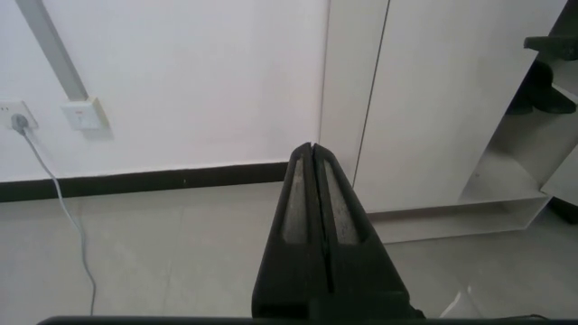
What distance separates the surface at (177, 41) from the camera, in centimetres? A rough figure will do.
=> Approx. 55 cm.
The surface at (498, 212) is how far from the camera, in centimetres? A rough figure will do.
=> Approx. 73 cm.
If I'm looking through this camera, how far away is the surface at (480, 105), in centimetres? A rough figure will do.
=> Approx. 44 cm.
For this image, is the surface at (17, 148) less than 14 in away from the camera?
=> No.
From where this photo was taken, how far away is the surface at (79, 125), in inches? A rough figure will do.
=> Approx. 23 in.
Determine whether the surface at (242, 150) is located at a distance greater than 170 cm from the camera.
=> No.
